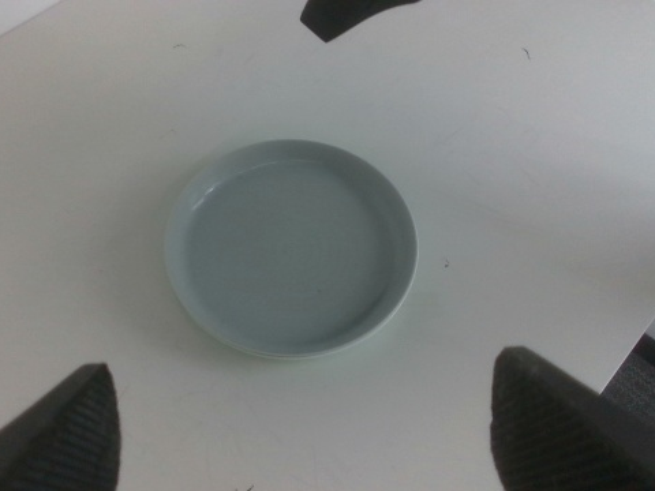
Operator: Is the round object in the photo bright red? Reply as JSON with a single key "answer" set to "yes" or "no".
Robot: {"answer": "no"}
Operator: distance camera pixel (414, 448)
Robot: 40.7 cm
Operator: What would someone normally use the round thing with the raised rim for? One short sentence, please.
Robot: It is normally used for holding or serving food.
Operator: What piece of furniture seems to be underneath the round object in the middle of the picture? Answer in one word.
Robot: Table
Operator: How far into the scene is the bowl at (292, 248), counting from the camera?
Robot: 48.5 cm
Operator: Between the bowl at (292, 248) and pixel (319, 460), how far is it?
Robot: 16.2 cm
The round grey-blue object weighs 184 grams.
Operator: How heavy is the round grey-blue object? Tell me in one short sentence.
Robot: The round grey-blue object weighs 184 grams.
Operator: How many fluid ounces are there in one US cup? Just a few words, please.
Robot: 8 US fluid ounces
